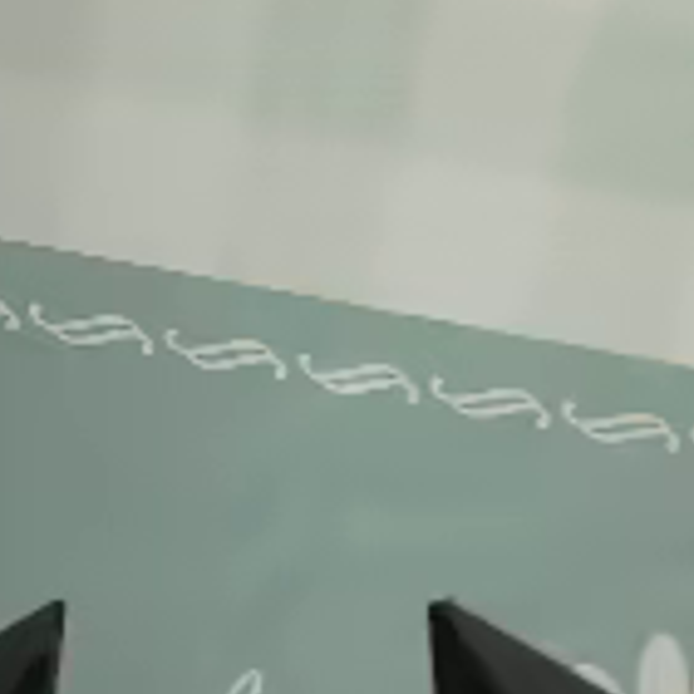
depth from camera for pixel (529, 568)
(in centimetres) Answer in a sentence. Looking through the camera, pixel (529, 568) is about 32.0 centimetres away.
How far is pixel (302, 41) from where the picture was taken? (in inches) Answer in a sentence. Pixel (302, 41) appears at a camera distance of 11.2 inches.
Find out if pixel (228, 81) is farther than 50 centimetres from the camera no
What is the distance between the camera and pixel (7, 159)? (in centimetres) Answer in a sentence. Measured from the camera, pixel (7, 159) is 28.5 centimetres away.
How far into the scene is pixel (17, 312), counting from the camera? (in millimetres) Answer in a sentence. In camera coordinates, pixel (17, 312) has a depth of 294 millimetres.
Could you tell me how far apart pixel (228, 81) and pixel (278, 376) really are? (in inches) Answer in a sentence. distance from pixel (228, 81) to pixel (278, 376) is roughly 3.1 inches
